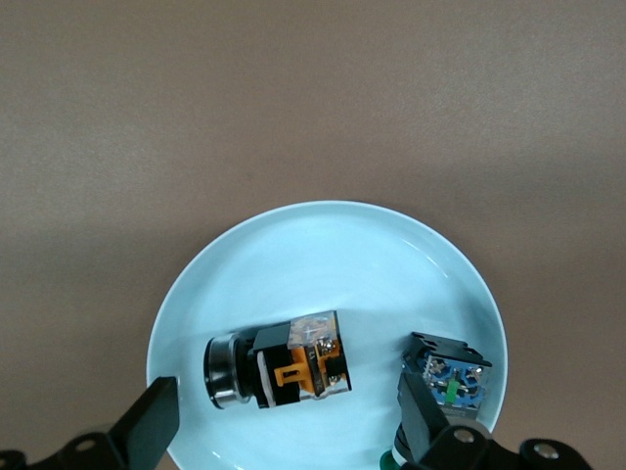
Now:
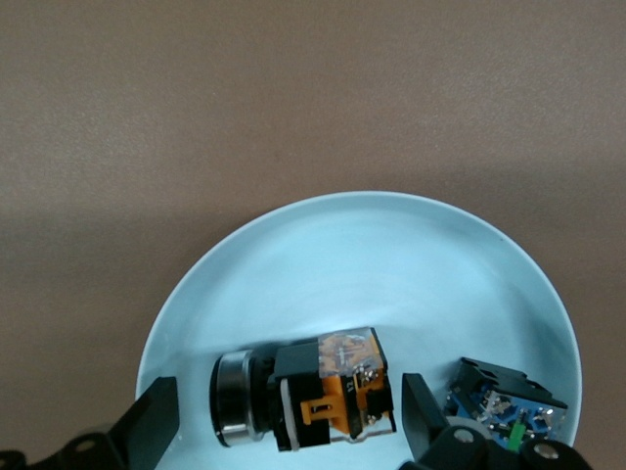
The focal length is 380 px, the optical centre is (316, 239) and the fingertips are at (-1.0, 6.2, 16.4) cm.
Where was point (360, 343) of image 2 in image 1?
[323, 322]
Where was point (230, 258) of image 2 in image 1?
[216, 259]
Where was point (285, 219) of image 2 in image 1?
[258, 226]
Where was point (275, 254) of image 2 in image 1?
[253, 254]
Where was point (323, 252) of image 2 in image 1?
[292, 251]
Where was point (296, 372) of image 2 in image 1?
[269, 345]
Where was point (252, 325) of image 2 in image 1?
[238, 313]
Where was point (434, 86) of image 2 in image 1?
[373, 112]
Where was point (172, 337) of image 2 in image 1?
[173, 326]
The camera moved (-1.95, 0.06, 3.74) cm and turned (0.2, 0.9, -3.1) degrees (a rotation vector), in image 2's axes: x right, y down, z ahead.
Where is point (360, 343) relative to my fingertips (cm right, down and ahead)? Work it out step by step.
Same point in image 1: (323, 322)
Lens distortion: small
With the camera's turn undone = (323, 322) rotated by (-0.2, -0.9, 3.1) degrees = (312, 323)
Disparity in x = 312 - 360 = -48 px
Pixels from centre = 312 - 316 = -4 px
Depth = (focal length * move right - pixels from centre * move ahead) / disparity = (380 * (-1.95) - (-4) * 3.74) / (-48) = (-741 - (-14.96)) / (-48) = -726.04 / (-48) = 15.1 cm
Right of the camera = (x - centre x) * depth / focal length = (360 - 316) * 15.1 / 380 = 1.7 cm
Down from the camera = (y - centre y) * depth / focal length = (343 - 239) * 15.1 / 380 = 4.1 cm
From the fingertips = (right, down, depth) - fingertips = (1.7, 4.1, 15.1) - (-1.0, 6.2, 16.4) = (2.7, -2.1, -1.3) cm
If I closed now, would that point be between the fingertips? no
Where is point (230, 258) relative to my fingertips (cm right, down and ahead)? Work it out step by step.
Same point in image 1: (216, 259)
Lens distortion: small
With the camera's turn undone = (216, 259) rotated by (-0.2, -0.9, 3.1) degrees = (209, 255)
Disparity in x = 209 - 230 = -21 px
Pixels from centre = 209 - 316 = -107 px
Depth = (focal length * move right - pixels from centre * move ahead) / disparity = (380 * (-1.95) - (-107) * 3.74) / (-21) = (-741 - (-400.18)) / (-21) = -340.82 / (-21) = 16.2 cm
Right of the camera = (x - centre x) * depth / focal length = (230 - 316) * 16.2 / 380 = -3.7 cm
Down from the camera = (y - centre y) * depth / focal length = (258 - 239) * 16.2 / 380 = 0.8 cm
From the fingertips = (right, down, depth) - fingertips = (-3.7, 0.8, 16.2) - (-1.0, 6.2, 16.4) = (-2.7, -5.4, -0.2) cm
If I closed now, would that point be between the fingertips? no
